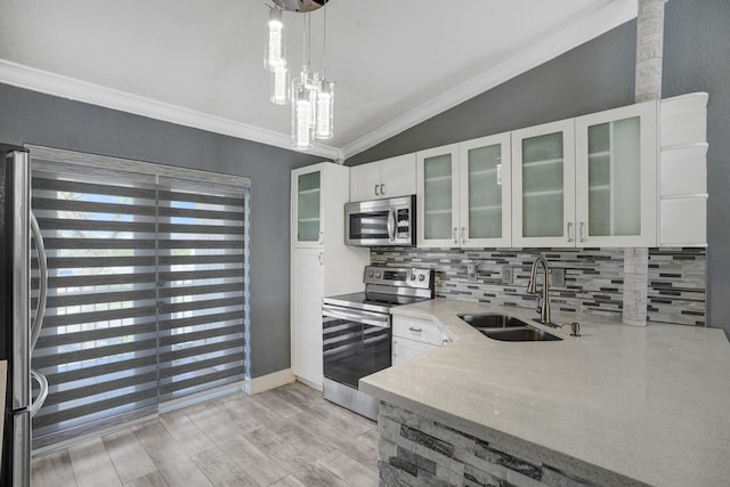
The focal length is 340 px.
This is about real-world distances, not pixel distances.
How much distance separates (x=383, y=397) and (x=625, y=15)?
8.89 ft

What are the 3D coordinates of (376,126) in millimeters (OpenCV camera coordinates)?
(118, -1160, 3369)

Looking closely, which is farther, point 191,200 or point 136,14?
point 191,200

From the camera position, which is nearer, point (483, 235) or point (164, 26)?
point (164, 26)

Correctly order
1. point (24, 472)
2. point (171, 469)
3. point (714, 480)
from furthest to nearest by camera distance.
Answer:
point (171, 469) > point (24, 472) > point (714, 480)

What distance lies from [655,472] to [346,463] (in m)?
1.96

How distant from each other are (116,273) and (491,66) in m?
3.22

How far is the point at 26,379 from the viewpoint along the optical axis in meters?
1.39

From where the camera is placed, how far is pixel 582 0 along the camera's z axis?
6.76 ft

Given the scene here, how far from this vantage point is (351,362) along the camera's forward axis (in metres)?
2.86

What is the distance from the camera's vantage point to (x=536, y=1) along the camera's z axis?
2000 mm

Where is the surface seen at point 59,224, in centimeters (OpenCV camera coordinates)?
(-206, -13, 230)

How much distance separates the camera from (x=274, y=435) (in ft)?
8.35

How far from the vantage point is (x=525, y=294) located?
8.36 feet

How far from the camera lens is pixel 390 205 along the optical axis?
298 cm

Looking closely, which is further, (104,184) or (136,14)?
(104,184)

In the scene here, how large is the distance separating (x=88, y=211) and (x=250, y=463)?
2059 mm

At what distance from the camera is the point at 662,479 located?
65 cm

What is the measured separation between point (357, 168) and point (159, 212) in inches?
69.8

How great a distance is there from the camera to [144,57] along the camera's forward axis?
2.13 m

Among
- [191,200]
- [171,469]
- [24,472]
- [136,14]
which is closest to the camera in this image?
[24,472]

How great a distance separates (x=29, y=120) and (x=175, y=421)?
7.75 ft

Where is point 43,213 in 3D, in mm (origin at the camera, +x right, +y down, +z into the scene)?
(-2117, -196, 2250)
